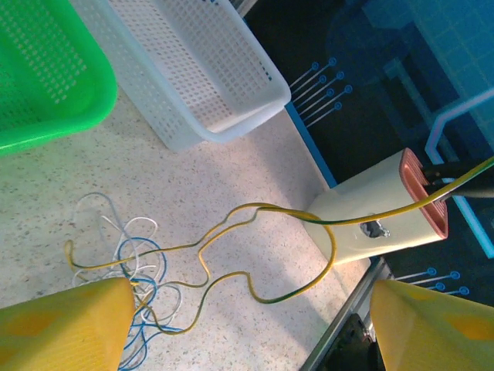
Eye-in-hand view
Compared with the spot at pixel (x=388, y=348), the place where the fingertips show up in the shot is higher.
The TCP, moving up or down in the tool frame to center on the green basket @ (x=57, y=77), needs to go 1.2 in up.
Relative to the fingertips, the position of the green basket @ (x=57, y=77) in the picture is higher.
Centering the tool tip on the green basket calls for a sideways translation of 8.3 in left.
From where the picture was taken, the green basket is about 12.6 in away.
